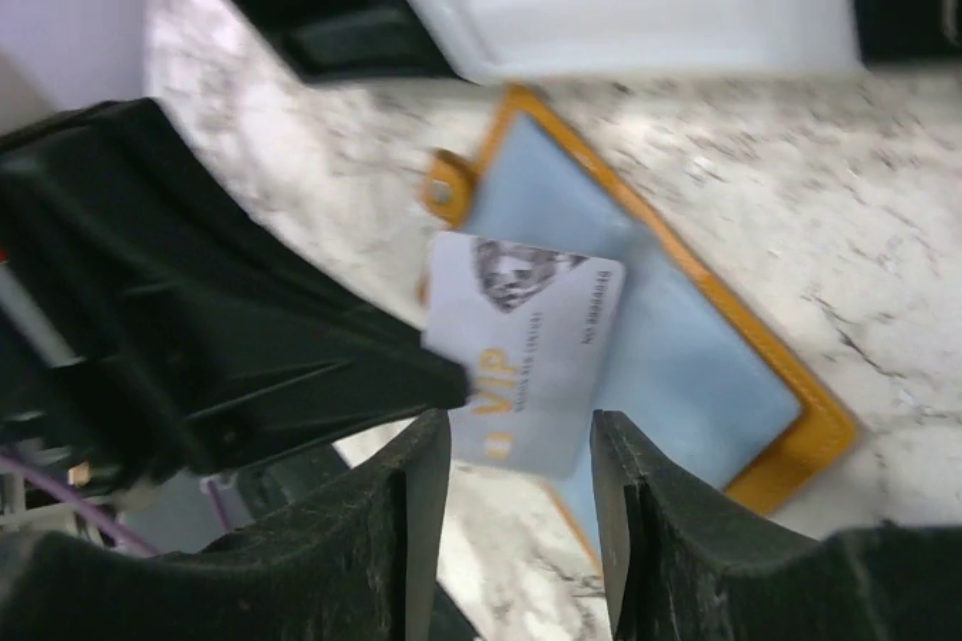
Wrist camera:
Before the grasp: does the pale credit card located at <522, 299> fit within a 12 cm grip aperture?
Yes

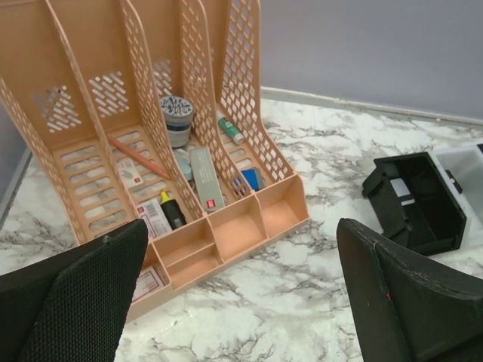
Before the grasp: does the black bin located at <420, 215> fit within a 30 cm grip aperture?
Yes

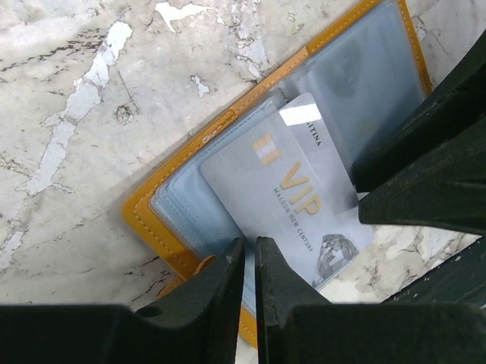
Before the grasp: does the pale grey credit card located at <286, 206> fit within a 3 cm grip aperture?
No

